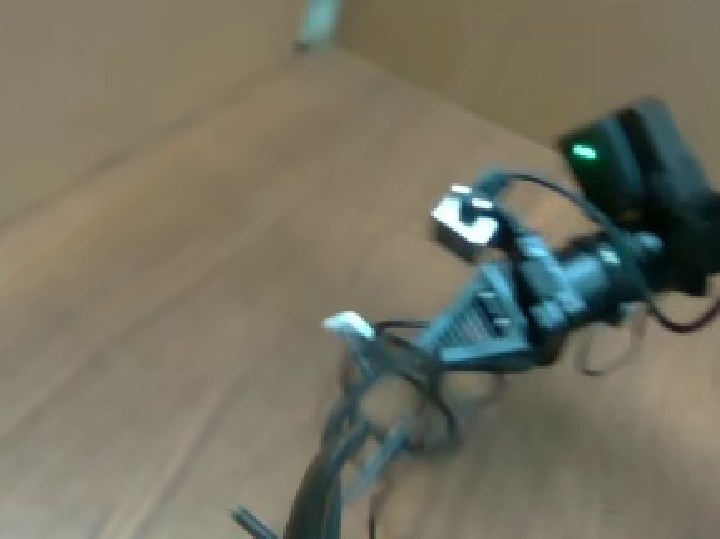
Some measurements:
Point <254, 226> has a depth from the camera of 31.4 inches.
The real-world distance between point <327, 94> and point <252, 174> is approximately 8.7 inches.
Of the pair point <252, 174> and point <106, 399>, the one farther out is point <252, 174>.
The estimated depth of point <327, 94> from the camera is 40.8 inches.
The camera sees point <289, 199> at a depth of 33.3 inches.
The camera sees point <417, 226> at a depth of 34.4 inches.
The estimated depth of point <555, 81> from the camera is 40.9 inches.
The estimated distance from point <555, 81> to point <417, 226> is 12.2 inches.
